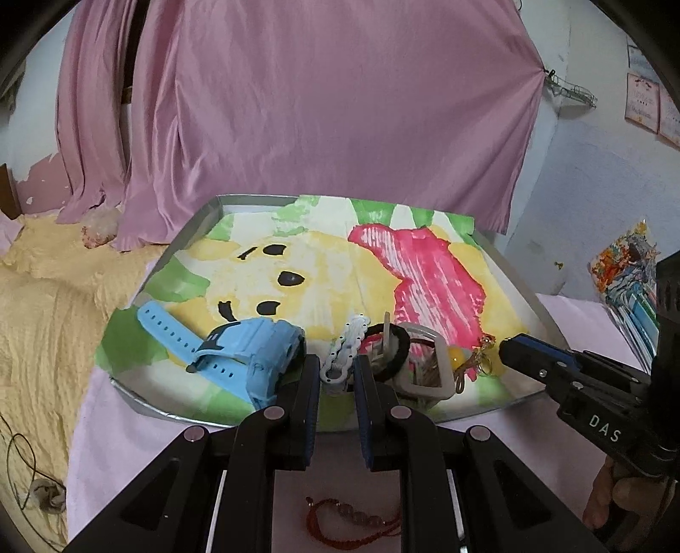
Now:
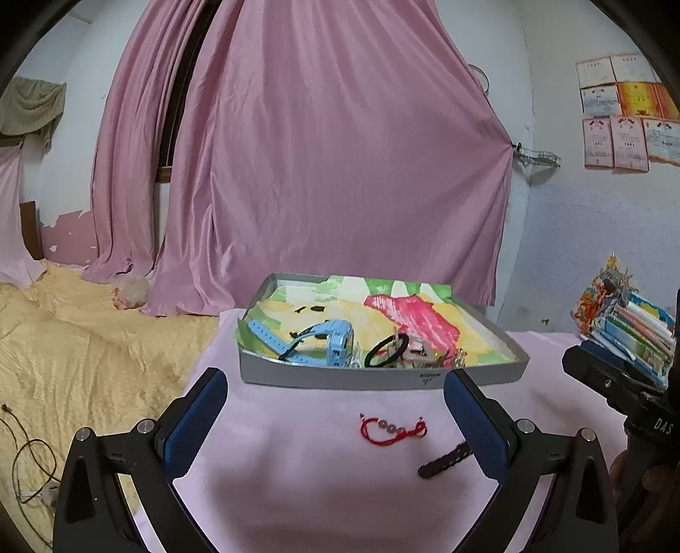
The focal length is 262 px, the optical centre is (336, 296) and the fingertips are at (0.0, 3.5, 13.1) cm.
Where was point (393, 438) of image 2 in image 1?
[360, 538]
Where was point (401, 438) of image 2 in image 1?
[373, 538]
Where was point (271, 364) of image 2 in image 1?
[150, 408]
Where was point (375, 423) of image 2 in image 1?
[332, 508]
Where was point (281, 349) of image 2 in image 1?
[189, 355]
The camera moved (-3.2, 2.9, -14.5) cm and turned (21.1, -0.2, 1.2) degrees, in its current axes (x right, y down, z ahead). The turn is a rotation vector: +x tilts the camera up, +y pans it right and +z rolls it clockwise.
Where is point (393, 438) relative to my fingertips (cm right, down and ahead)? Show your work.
Same point in image 1: (360, 538)
Lens distortion: too large to triangulate
Depth by eye ≈ 18.8 cm
Right of the camera ≈ 4.6 cm
Down from the camera ≈ 11.6 cm
From the fingertips = (right, down, depth) - fingertips = (4.6, 11.6, 18.8) - (0.0, 3.5, 13.1) = (4.6, 8.1, 5.7) cm
Would closing now pinch that exact spot? no
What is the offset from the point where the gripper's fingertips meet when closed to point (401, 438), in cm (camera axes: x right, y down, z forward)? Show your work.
Same point in image 1: (373, 538)
Lens distortion: too large to triangulate
Depth by eye ≈ 18.8 cm
Right of the camera ≈ 5.4 cm
Down from the camera ≈ 11.6 cm
From the fingertips = (right, down, depth) - fingertips = (5.4, 11.6, 18.8) - (0.0, 3.5, 13.1) = (5.4, 8.1, 5.7) cm
Would closing now pinch that exact spot? no
